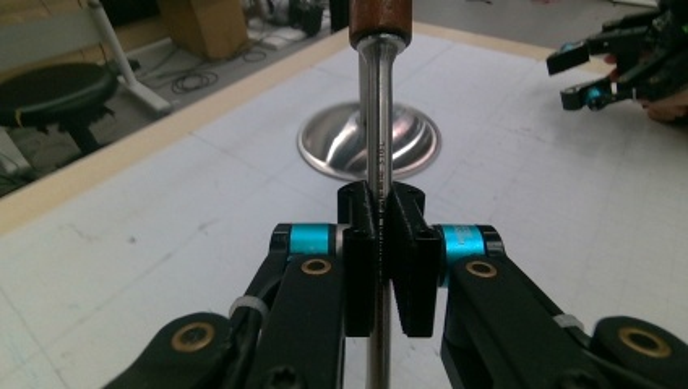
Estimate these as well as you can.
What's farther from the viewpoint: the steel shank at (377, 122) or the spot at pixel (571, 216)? spot at pixel (571, 216)
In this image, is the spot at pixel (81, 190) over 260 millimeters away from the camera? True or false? True.
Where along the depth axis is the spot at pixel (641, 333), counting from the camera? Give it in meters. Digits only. 0.055
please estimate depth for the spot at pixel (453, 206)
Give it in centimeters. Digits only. 29.5
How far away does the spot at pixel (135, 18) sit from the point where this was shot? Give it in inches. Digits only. 84.8
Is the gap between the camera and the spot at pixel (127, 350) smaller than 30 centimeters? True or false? True.
